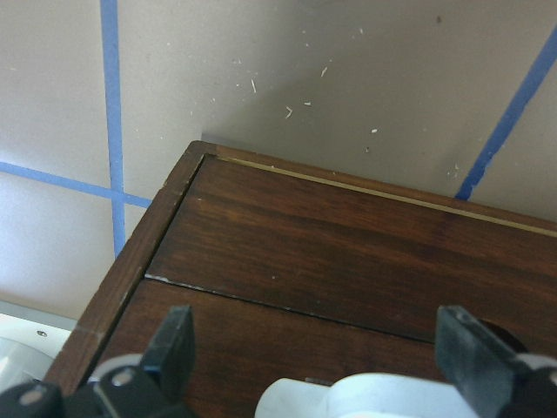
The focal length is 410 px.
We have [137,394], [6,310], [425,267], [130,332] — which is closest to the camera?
[137,394]

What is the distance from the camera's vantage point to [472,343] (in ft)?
0.375

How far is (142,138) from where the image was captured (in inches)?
10.81

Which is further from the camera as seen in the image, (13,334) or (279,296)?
(13,334)

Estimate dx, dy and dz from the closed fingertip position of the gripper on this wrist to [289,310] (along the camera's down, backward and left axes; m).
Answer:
(0.007, -0.020, 0.010)

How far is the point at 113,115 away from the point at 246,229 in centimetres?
12.8

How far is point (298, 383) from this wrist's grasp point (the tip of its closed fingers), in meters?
0.032

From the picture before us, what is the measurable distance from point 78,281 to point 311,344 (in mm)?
295

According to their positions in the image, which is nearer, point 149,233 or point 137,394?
point 137,394

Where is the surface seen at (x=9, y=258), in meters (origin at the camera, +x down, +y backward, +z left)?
(0.046, -0.374, 0.255)

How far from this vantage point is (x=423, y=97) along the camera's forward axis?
232mm

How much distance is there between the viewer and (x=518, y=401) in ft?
0.260

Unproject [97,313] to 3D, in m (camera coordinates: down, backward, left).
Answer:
(0.041, -0.161, 0.074)

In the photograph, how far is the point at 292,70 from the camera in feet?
0.762

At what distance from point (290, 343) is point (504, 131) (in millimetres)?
176

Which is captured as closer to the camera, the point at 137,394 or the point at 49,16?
the point at 137,394

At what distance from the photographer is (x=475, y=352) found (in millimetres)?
112

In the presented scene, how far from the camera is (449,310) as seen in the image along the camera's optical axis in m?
0.135

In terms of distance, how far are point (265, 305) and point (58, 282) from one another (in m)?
0.294

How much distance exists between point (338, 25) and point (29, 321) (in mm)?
417

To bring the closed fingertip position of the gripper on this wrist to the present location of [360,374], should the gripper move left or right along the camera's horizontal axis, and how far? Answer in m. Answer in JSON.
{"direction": "right", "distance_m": 0.019}

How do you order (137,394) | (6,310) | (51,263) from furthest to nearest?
1. (6,310)
2. (51,263)
3. (137,394)

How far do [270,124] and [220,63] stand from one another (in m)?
0.046

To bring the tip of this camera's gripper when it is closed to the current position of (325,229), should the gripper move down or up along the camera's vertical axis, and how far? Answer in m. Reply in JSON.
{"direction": "up", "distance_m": 0.027}

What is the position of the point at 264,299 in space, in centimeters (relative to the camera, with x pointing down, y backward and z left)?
(4.1, -18.2, 1.0)

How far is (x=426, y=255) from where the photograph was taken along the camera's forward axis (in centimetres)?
22.3

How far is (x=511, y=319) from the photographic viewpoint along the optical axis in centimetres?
19.9
